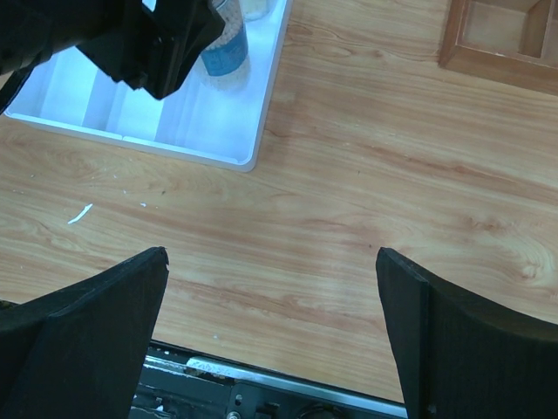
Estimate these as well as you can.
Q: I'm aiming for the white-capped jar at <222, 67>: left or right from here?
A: left
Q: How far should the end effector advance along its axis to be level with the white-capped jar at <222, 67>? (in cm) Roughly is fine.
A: 25
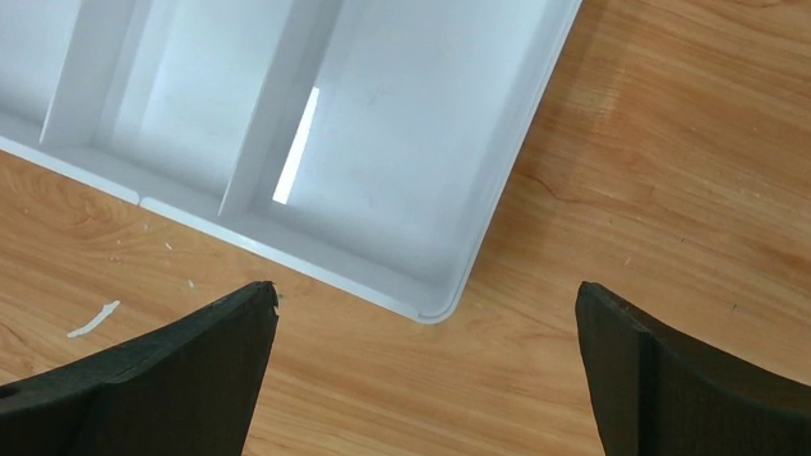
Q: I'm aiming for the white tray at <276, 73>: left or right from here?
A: left
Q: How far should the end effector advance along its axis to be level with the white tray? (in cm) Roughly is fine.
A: 13
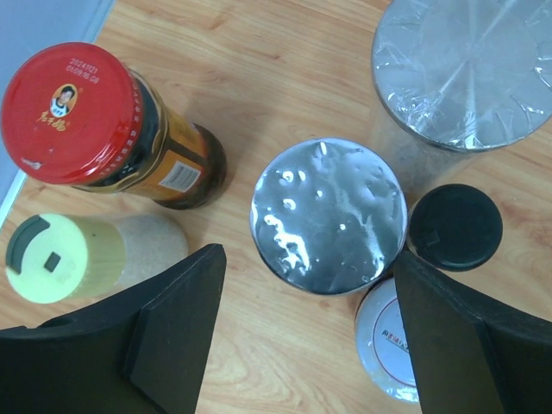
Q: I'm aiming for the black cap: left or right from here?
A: right
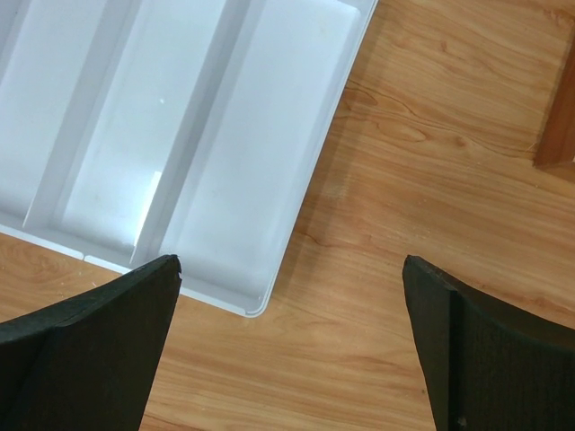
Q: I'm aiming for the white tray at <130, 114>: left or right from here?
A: left
